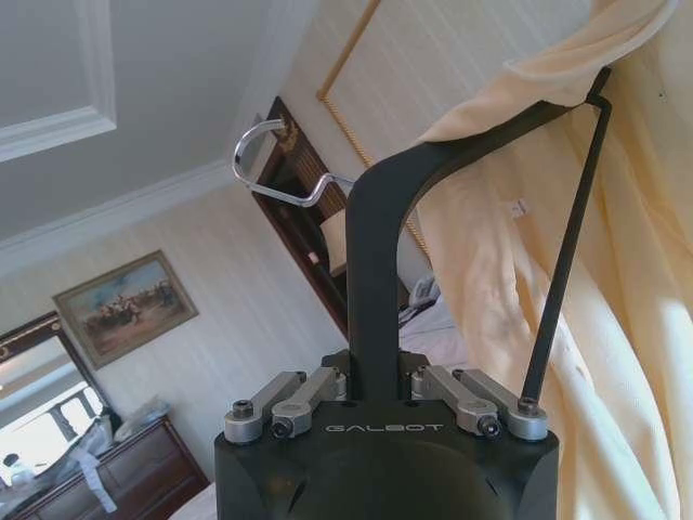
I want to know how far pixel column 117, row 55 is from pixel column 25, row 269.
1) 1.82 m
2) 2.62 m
1) 1.82 m
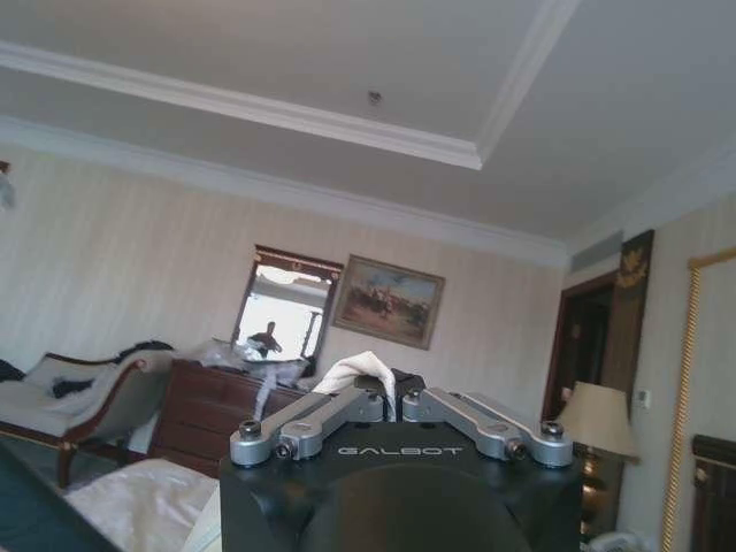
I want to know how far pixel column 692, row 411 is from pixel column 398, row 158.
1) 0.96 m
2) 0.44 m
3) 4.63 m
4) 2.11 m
4) 2.11 m
